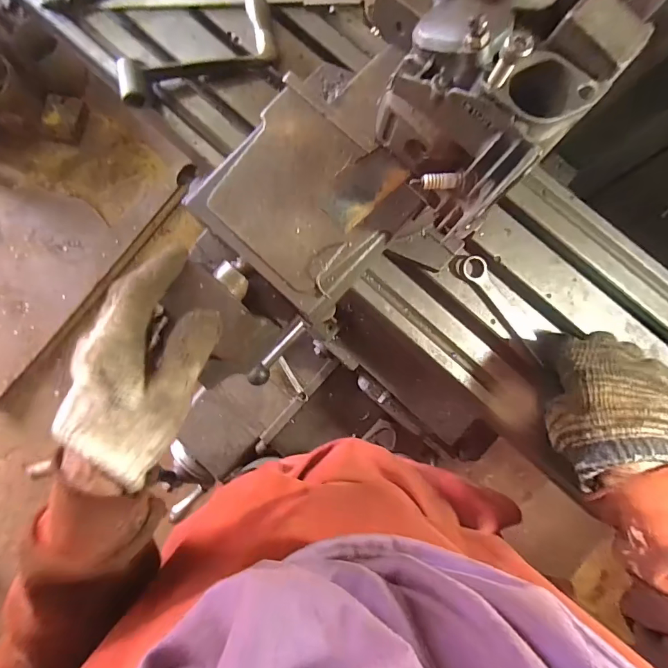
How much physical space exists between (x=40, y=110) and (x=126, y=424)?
4.599 feet

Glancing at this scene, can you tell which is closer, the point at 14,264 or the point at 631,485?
the point at 631,485

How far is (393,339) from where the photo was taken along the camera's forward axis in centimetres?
54.4

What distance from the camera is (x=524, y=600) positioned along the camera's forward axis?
0.22 m

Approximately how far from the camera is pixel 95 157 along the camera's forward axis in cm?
126.1

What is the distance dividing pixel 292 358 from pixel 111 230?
1.01 m

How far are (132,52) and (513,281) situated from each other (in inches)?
20.45

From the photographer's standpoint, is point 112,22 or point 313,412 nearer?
point 112,22

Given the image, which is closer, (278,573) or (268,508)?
(278,573)

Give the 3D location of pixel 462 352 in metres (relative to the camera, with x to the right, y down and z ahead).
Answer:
(0.138, 0.019, 0.457)

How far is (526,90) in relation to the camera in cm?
24.1

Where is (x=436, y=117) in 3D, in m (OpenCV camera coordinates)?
(0.061, -0.131, 0.244)

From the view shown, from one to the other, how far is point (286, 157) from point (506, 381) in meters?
0.32

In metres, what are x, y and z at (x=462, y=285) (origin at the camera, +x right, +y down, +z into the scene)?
(0.141, -0.055, 0.461)

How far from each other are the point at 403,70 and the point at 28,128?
4.597 feet

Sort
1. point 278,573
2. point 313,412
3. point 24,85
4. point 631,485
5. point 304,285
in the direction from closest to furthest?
point 278,573 < point 304,285 < point 631,485 < point 313,412 < point 24,85

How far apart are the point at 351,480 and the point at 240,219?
288 mm

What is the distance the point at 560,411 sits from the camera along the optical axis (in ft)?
1.34

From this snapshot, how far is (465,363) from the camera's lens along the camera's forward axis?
45.6 cm

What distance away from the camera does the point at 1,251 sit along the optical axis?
1.19 metres

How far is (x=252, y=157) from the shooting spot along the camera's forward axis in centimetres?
30.7

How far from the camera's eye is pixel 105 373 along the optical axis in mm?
247

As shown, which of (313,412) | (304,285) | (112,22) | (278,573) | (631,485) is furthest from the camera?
(313,412)
